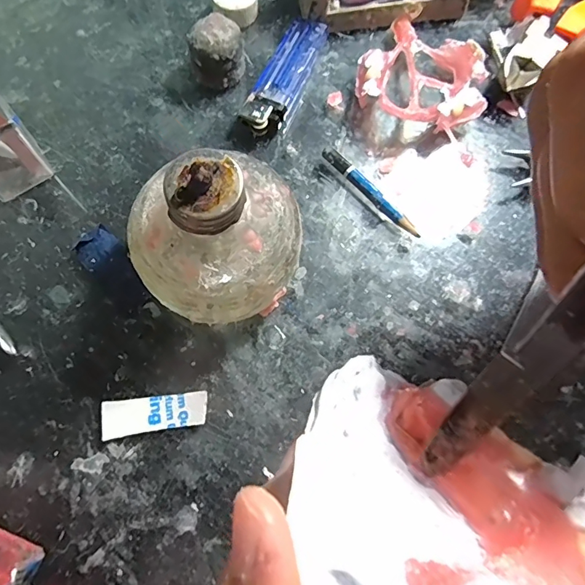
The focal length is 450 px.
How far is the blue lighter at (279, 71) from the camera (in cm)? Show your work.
Edges: (319, 22), (254, 135)
Real span parallel to the image plane ≈ 7.6 cm
Apparent span = √((319 - 254)² + (135 - 22)²) = 130 px
Distance from the camera = focal length × real span / apparent span = 450 × 7.6 / 130 = 26.3 cm
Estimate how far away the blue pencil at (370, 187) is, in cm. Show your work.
Edges: (324, 149), (419, 238)
Real span parallel to the image plane ≈ 6.8 cm
Apparent span = √((419 - 324)² + (238 - 149)²) = 130 px
Distance from the camera = focal length × real span / apparent span = 450 × 6.8 / 130 = 23.5 cm
